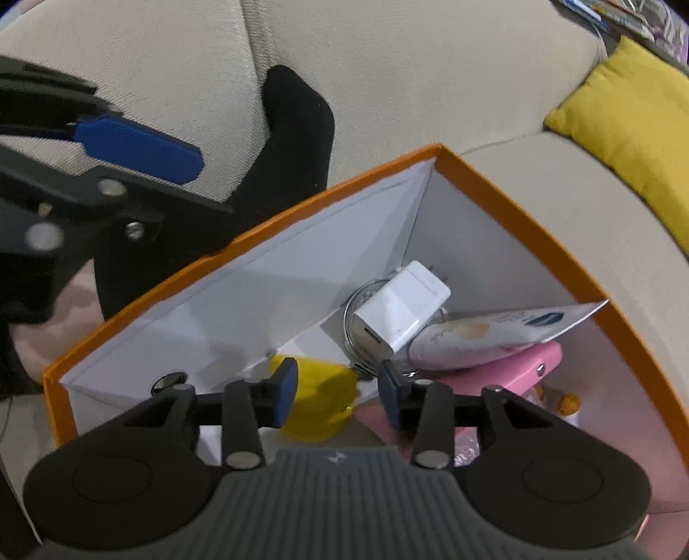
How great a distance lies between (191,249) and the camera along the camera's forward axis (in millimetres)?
94

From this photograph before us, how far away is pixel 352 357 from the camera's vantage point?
211 mm

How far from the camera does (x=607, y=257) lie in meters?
0.273

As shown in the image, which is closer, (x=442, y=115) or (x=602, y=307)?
(x=602, y=307)

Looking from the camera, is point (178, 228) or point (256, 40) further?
point (256, 40)

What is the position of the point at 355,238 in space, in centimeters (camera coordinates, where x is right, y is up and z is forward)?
(0.9, 2.6, 16.7)

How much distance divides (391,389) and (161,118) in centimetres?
24.5

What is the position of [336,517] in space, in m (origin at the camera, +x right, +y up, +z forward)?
(0.000, -0.034, 0.040)

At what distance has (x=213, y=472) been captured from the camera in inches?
2.03

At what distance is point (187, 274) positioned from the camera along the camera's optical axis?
10.8cm

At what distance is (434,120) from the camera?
12.79 inches

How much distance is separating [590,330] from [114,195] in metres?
0.189

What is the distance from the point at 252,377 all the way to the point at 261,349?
0.072 ft

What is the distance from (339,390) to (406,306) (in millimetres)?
60

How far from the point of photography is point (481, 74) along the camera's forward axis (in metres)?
0.318

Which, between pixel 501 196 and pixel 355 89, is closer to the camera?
pixel 501 196

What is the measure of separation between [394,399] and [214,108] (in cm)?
24.6

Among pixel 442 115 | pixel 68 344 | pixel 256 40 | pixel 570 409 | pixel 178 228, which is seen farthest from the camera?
pixel 442 115

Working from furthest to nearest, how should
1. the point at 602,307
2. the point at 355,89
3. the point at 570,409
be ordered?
the point at 355,89, the point at 570,409, the point at 602,307

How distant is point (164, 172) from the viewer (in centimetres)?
11.4

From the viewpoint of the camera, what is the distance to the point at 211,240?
98 mm

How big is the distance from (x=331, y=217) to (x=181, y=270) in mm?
68

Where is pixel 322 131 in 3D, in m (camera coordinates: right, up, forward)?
(-0.012, 0.120, 0.225)
